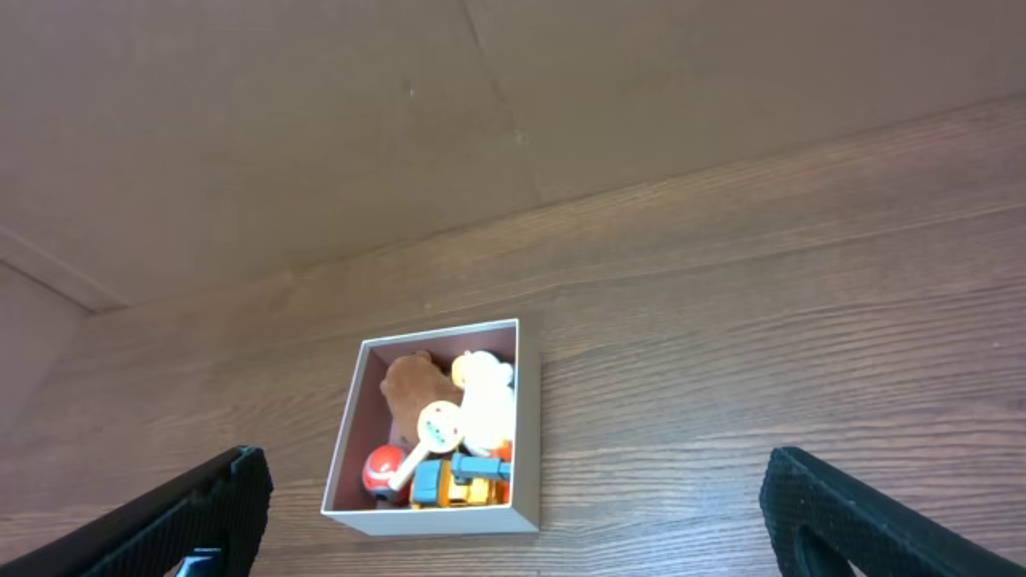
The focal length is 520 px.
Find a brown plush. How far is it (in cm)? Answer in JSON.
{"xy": [414, 385], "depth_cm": 55.4}
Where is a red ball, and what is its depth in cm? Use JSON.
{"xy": [382, 464], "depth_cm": 53.5}
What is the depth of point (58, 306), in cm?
96.5
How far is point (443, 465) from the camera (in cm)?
50.3
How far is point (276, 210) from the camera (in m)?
0.782
